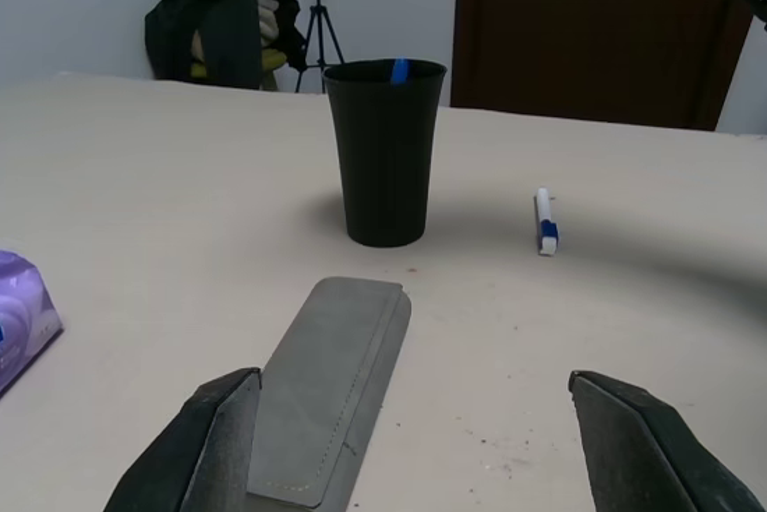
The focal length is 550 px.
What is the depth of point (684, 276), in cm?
34.5
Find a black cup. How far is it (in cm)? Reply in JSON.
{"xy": [385, 120], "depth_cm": 33.5}
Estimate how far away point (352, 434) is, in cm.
22.3
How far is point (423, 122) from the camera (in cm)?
34.7
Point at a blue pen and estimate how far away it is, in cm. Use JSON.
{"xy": [400, 66], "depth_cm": 37.9}
